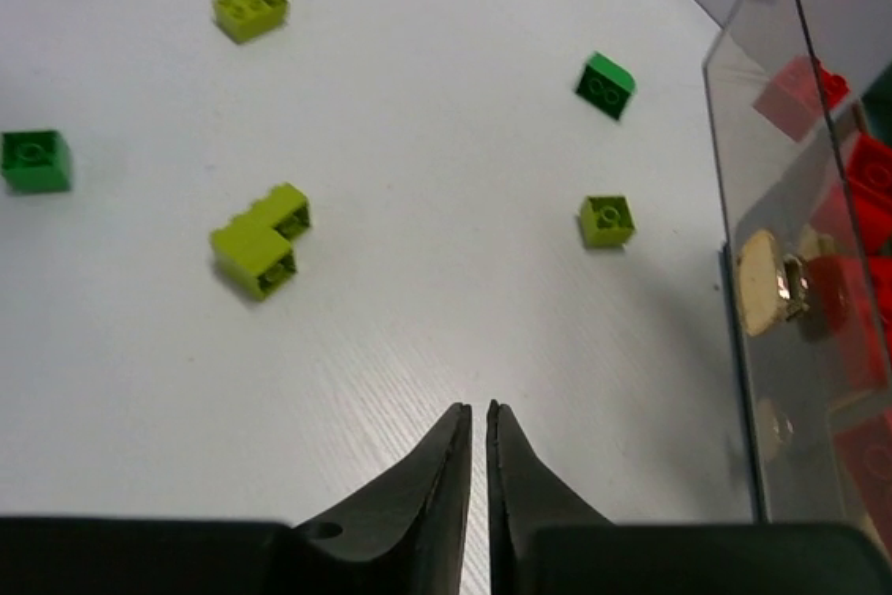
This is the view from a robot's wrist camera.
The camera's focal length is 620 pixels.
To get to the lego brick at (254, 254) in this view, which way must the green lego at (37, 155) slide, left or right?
right
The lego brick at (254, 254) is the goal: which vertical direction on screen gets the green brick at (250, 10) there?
down
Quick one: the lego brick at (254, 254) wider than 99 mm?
no
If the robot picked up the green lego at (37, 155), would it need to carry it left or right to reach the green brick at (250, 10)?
right
